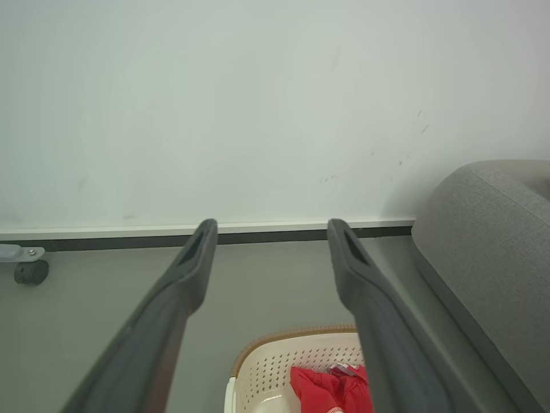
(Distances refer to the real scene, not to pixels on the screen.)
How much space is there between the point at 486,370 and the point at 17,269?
3.245ft

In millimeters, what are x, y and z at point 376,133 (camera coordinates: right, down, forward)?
(237, -168, 647)

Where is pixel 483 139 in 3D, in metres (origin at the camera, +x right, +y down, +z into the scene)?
(0.543, -0.175, 0.711)

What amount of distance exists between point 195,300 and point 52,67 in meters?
0.578

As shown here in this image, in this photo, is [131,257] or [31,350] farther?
[131,257]

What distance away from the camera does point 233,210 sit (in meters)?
0.687

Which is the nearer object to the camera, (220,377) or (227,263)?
(220,377)

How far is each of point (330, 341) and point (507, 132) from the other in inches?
28.31

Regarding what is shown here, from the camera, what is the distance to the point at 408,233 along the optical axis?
849mm

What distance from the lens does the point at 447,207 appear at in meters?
0.587

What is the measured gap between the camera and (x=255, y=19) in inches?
18.94

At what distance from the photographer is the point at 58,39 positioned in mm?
437

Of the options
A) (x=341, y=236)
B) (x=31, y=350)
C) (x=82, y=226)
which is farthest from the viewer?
(x=82, y=226)

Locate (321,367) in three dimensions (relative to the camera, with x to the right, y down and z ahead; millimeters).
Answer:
(83, 283, 467)

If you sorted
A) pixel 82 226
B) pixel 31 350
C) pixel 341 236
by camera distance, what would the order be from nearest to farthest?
pixel 341 236, pixel 31 350, pixel 82 226

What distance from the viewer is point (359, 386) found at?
16.19 inches

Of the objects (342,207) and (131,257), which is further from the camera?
(342,207)

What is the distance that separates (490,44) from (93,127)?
32.71 inches

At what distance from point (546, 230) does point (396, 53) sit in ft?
1.364

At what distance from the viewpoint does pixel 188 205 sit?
0.655 meters

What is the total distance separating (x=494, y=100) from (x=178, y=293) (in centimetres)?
84.9

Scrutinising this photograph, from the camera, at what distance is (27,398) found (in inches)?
15.81

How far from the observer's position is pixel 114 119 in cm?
52.1
